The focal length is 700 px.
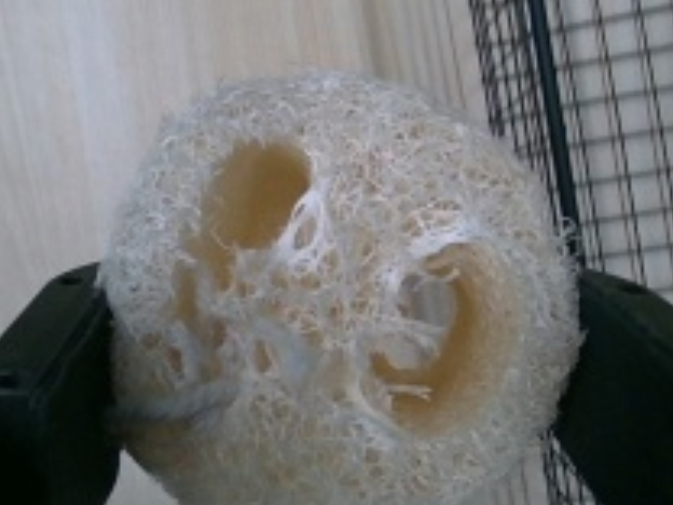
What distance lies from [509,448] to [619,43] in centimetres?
20.4

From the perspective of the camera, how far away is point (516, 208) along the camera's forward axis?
0.077 metres

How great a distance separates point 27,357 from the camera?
6.9 cm

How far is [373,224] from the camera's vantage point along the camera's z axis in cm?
7.4

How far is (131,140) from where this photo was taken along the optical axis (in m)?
0.243

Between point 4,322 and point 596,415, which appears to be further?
point 4,322

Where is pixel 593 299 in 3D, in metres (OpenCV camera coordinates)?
(0.030, 0.006, 0.087)

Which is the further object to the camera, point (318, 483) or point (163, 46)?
point (163, 46)

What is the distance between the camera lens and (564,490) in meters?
0.246

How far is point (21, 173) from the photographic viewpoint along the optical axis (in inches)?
9.59

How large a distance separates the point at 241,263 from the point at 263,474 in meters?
0.022

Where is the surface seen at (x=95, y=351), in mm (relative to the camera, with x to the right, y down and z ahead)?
(-27, 11, 76)

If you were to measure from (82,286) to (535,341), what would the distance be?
2.08 inches

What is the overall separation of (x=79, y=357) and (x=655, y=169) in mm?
219

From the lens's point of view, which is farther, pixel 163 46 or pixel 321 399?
pixel 163 46

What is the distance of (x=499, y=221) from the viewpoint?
0.076m

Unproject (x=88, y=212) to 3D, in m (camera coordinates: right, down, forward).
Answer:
(-0.089, -0.014, 0.244)

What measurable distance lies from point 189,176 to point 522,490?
0.693 feet

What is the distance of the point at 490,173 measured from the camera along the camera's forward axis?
0.077m

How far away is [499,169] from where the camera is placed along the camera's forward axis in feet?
0.254
